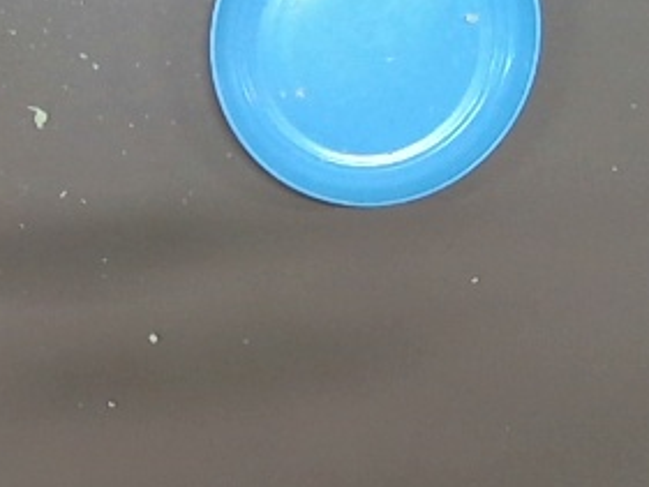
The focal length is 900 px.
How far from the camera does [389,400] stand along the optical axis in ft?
2.108

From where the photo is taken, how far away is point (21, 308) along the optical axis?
0.590 m

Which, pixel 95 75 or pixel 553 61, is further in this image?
pixel 553 61

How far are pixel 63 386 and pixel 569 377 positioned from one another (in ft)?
1.167

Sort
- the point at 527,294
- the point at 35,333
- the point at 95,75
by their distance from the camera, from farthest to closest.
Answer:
1. the point at 527,294
2. the point at 35,333
3. the point at 95,75

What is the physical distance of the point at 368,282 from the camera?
0.618 meters

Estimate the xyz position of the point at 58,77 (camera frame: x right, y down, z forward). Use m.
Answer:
(-0.169, -0.106, 0.556)

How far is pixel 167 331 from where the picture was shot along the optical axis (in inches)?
23.95

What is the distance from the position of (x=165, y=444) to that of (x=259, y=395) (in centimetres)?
7.7

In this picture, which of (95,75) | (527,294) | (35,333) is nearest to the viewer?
(95,75)

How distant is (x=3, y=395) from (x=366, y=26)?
34.9 centimetres

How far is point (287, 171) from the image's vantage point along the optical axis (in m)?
0.572

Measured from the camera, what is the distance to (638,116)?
0.613 metres

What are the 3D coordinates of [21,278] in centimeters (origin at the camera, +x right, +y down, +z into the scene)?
(-20.5, 2.3, 58.5)

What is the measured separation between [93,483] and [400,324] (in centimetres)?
24.9

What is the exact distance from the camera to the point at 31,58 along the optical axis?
0.550 metres

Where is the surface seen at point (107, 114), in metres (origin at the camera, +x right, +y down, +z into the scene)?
(-0.140, -0.083, 0.566)

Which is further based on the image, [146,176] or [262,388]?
[262,388]

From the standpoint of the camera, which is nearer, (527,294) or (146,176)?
(146,176)

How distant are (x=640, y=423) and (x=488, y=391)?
11.4 centimetres

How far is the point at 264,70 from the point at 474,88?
13.2 centimetres

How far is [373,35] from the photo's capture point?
56.9 cm

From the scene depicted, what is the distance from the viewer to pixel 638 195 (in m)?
0.627
